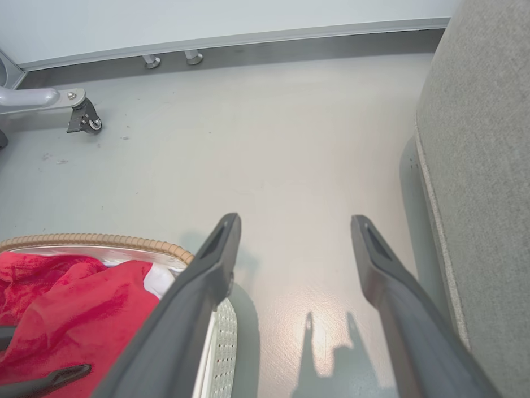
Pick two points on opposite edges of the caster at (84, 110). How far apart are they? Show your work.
Actual span ≈ 6.3 cm
Opposite edges: (84, 131), (85, 98)
Span in the image = √((85 - 84)² + (131 - 98)²) = 33 px
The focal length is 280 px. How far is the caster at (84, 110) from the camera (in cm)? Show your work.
Distance from the camera = focal length · actual span / span in the image = 280 · 6.3 / 33 = 53.5 cm
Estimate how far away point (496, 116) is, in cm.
17.2
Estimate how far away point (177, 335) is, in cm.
6.2
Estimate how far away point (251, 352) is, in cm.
34.0
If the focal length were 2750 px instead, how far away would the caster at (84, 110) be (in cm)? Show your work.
Distance from the camera = focal length · actual span / span in the image = 2750 · 6.3 / 33 = 525.0 cm
